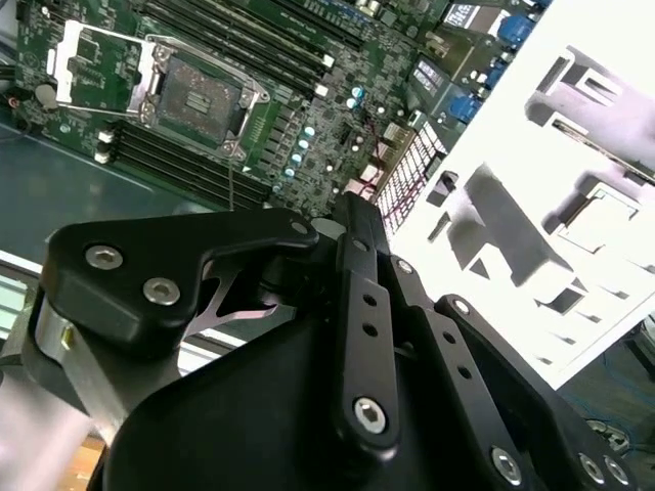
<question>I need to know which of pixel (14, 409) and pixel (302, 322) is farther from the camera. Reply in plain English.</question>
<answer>Pixel (14, 409) is farther.</answer>
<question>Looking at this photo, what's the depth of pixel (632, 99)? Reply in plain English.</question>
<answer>The camera is 33.2 centimeters from pixel (632, 99).</answer>
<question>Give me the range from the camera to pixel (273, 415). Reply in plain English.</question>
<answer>Estimated at 6.4 centimeters.</answer>
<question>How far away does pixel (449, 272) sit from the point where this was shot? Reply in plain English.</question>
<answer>Close to 43.7 centimeters.</answer>
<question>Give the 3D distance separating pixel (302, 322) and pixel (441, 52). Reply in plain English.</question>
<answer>Around 21.9 centimeters, point to point.</answer>
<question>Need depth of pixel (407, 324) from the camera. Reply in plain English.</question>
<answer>I'd estimate 10.2 centimeters.</answer>
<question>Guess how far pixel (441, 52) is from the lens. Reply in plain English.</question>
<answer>Maybe 24.5 centimeters.</answer>
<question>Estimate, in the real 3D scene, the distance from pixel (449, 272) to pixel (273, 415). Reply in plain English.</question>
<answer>Approximately 39.9 centimeters.</answer>
